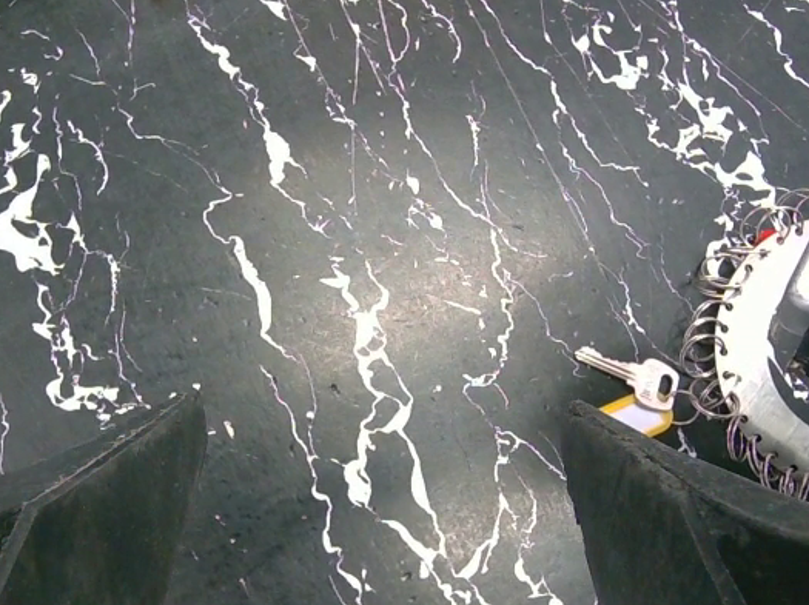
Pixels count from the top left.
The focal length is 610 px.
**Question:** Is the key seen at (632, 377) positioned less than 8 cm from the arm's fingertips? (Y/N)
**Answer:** N

